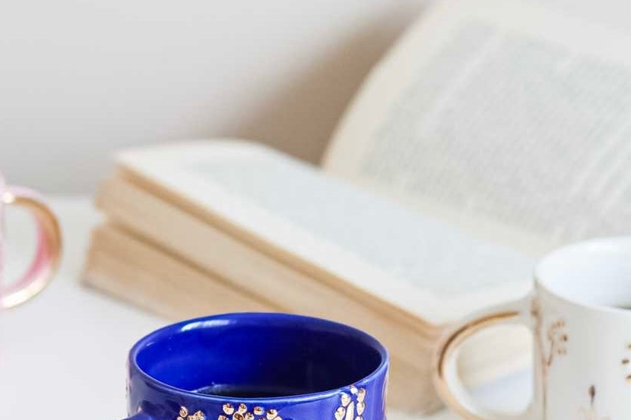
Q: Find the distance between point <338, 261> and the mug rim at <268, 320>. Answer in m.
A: 0.169 m
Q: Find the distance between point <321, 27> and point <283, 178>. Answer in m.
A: 0.226 m
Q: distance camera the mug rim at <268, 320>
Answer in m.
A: 0.752 m
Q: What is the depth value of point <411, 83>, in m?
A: 1.121 m
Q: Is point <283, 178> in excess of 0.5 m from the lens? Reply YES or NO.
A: YES
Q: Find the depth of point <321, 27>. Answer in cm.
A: 123.0 cm
